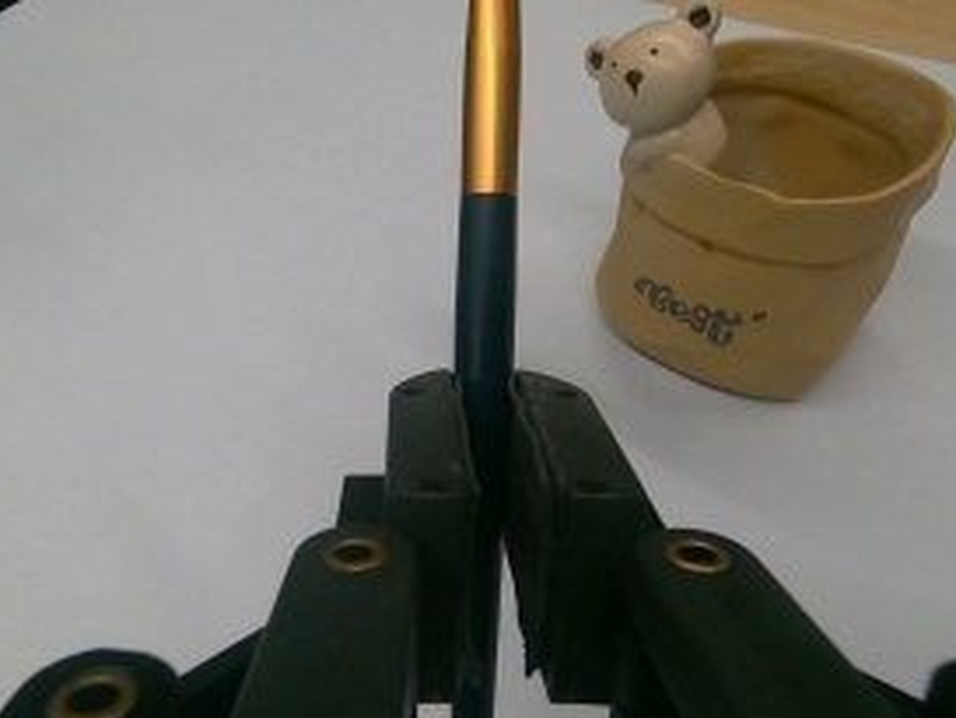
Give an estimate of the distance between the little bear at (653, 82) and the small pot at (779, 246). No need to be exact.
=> 5 centimetres.
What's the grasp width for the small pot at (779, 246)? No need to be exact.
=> 7 centimetres.
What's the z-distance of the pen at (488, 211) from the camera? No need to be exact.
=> 9 centimetres.
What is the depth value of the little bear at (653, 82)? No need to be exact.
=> 18 centimetres.
